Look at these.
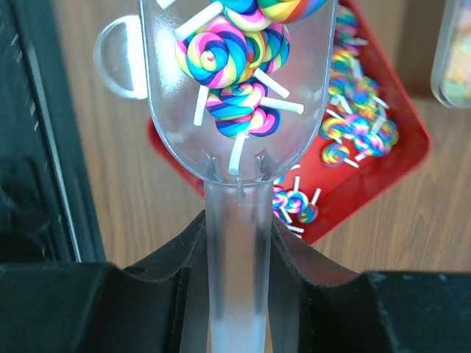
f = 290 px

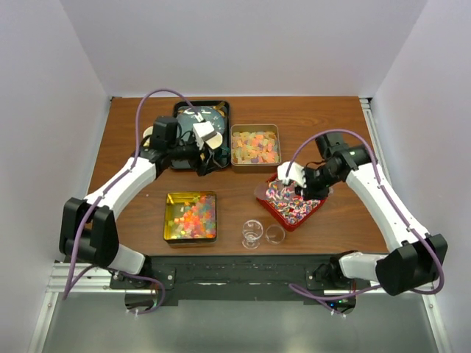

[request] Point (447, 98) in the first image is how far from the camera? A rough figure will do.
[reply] Approximately 23 cm.
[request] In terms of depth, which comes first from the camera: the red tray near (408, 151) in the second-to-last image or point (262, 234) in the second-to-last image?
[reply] Point (262, 234) in the second-to-last image sits closer.
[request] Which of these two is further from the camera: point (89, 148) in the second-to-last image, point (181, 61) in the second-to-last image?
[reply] It's point (89, 148) in the second-to-last image.
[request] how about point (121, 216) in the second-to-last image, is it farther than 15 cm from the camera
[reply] yes
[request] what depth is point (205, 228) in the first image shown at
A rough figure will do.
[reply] 12 cm from the camera.
